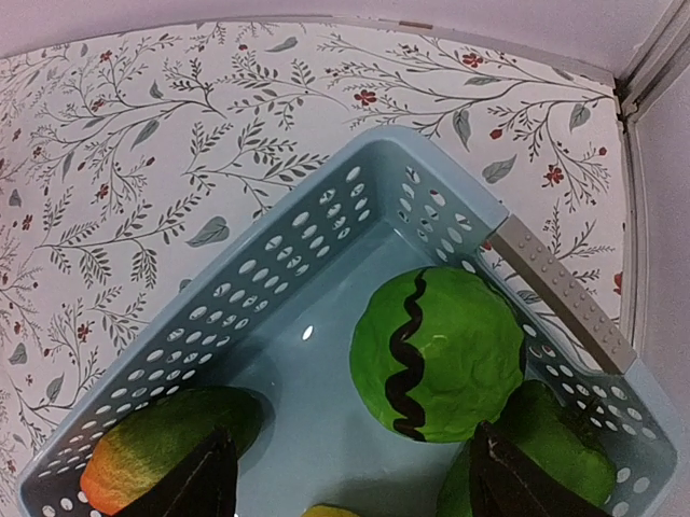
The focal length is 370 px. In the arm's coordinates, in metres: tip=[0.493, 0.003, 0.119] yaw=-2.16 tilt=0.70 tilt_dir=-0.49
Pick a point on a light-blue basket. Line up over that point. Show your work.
Light-blue basket: at (262, 323)
Where the gripper would land: (361, 413)
Error right in the picture ≈ -0.059 m
Error up in the picture ≈ 0.043 m
Picture right, in the arm's axes = (cos(yaw), sin(yaw)) = (cos(-2.16), sin(-2.16)) = (-0.556, -0.831)
Picture up, in the arm's axes = (-sin(yaw), cos(yaw)) = (0.831, -0.556)
Move = error right × picture right + error up × picture up = -0.059 × (-0.556, -0.831) + 0.043 × (0.831, -0.556) = (0.069, 0.025) m
Target = tip + move = (0.493, 0.003) + (0.069, 0.025) = (0.562, 0.028) m
Length of the move = √(0.069² + 0.025²) = 0.073 m
Lined up before the move (within 0.02 m)? 0.073 ≥ 0.02, so no
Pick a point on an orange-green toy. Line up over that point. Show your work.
Orange-green toy: at (154, 438)
Where the gripper would land: (361, 413)
Error right in the picture ≈ -0.100 m
Error up in the picture ≈ -0.020 m
Picture right, in the arm's axes = (cos(yaw), sin(yaw)) = (cos(-2.16), sin(-2.16)) = (-0.556, -0.831)
Picture up, in the arm's axes = (-sin(yaw), cos(yaw)) = (0.831, -0.556)
Move = error right × picture right + error up × picture up = -0.100 × (-0.556, -0.831) + (-0.020) × (0.831, -0.556) = (0.039, 0.094) m
Target = tip + move = (0.493, 0.003) + (0.039, 0.094) = (0.532, 0.097) m
Length of the move = √(0.039² + 0.094²) = 0.102 m
Lined up before the move (within 0.02 m)? 0.102 ≥ 0.02, so no
